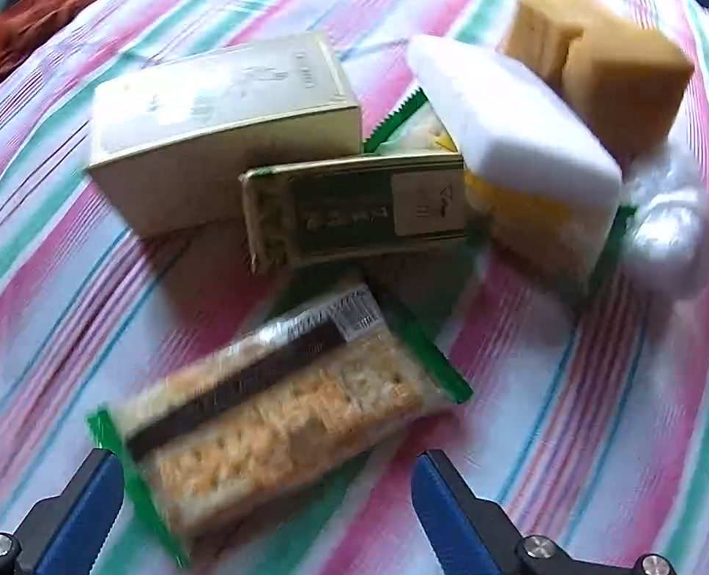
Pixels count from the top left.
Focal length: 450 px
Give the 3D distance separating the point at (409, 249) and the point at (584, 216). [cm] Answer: I get 6.5 centimetres.
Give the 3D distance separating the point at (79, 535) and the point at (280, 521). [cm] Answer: I get 7.0 centimetres.
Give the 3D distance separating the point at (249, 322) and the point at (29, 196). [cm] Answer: I get 14.2 centimetres.
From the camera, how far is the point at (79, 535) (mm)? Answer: Roughly 70 millimetres from the viewpoint.
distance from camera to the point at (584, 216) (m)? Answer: I'd say 0.142 metres.
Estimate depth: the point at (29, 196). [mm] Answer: It's roughly 182 millimetres from the lens.
